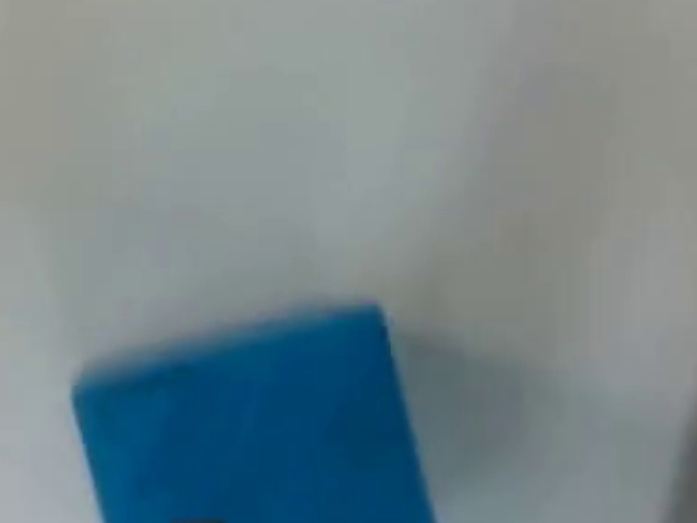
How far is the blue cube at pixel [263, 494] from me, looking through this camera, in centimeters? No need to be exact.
17 cm.

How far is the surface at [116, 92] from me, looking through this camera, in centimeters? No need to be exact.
21 cm.

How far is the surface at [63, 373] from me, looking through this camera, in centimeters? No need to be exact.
21 cm.

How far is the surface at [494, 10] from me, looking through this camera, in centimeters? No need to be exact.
23 cm.

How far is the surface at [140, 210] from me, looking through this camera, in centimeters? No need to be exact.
21 cm.

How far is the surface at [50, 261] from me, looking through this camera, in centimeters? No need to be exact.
21 cm.

